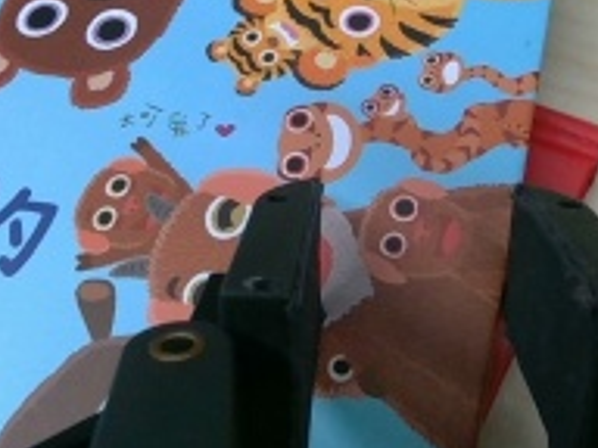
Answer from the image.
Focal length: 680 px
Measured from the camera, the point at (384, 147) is 12 centimeters away.
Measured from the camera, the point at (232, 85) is 13 centimeters away.
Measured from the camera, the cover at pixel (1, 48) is 15 centimeters away.
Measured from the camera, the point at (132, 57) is 14 centimeters away.
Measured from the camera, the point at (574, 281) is 7 centimeters away.
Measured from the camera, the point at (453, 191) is 11 centimeters away.
